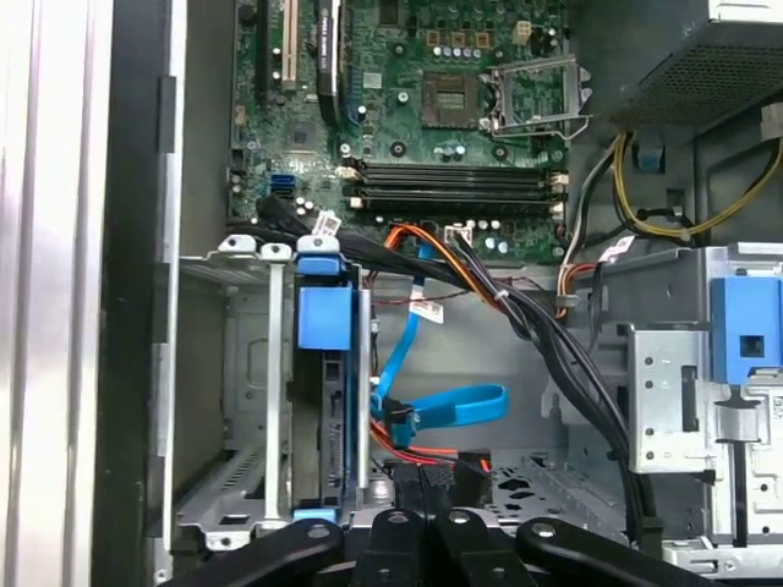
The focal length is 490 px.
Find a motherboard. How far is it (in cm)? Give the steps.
Position in the image: (384, 113)
Edges: (234, 116), (567, 134)
Apparent size = sqrt((567 - 234)^2 + (134 - 116)^2) = 333 px
Real size: about 23.9 cm
Depth = focal length * real size / apparent size = 490 * 23.9 / 333 = 35.2 cm
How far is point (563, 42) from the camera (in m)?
0.366
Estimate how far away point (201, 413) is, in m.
0.288
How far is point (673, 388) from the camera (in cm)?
20.6
